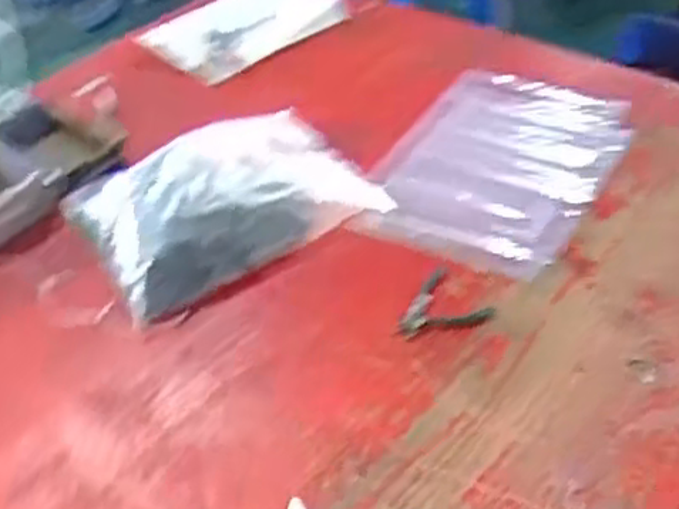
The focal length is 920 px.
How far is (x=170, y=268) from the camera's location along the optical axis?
112.3cm

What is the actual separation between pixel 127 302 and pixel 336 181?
320 millimetres

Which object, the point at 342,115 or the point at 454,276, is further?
the point at 342,115

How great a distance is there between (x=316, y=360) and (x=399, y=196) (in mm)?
294

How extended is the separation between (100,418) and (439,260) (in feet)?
1.468

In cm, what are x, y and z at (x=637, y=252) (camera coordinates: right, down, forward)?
(38.0, -0.3, 117.6)

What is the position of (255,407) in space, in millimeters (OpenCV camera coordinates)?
(-91, 166, 1001)

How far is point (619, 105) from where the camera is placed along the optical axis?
4.574 feet

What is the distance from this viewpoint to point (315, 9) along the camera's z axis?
1.577 metres

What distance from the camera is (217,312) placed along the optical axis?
1108 mm

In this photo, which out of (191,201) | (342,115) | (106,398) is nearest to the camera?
(106,398)

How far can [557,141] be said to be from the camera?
133.0 centimetres

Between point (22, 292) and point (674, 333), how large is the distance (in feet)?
2.586

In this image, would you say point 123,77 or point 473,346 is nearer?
point 473,346

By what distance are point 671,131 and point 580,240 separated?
1.156 feet

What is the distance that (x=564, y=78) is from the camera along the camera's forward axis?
1.446 metres

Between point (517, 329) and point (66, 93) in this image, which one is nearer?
point (517, 329)

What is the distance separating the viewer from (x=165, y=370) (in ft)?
3.437

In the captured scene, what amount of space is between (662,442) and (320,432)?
348 mm

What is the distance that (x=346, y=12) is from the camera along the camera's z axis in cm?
158.2

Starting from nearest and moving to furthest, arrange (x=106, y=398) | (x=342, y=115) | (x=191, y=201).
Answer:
(x=106, y=398), (x=191, y=201), (x=342, y=115)

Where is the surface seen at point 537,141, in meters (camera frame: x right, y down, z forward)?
(0.287, -0.164, 1.335)

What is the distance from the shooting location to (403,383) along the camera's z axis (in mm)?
1014
